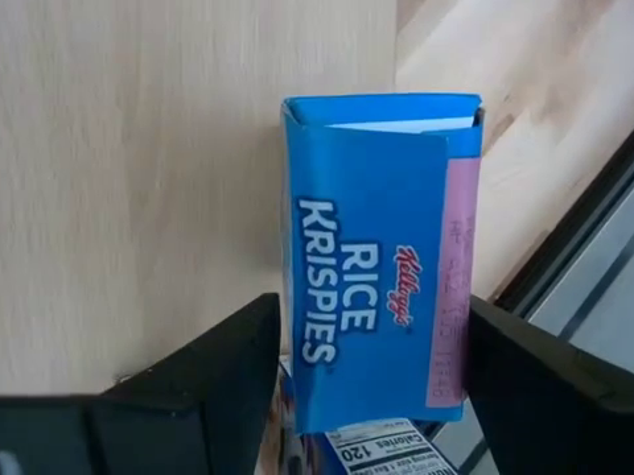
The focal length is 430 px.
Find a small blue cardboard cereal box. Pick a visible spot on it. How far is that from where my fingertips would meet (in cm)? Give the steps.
Where the fingertips would meet: pixel (368, 311), depth ≈ 10.9 cm
Small blue cardboard cereal box: pixel (379, 252), depth ≈ 8.3 cm
Forward = object depth - fingertip depth = 8.3 - 10.9 = -2.6 cm
Right of the fingertips ≈ 0.0 cm
Down from the fingertips ≈ -1.6 cm
Total distance = sqrt(forward^2 + right^2 + down^2) = sqrt((-2.6)^2 + 0.0^2 + (-1.6)^2) = 3.1 cm
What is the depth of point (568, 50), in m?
0.302
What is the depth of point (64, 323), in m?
0.169
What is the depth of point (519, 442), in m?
0.076
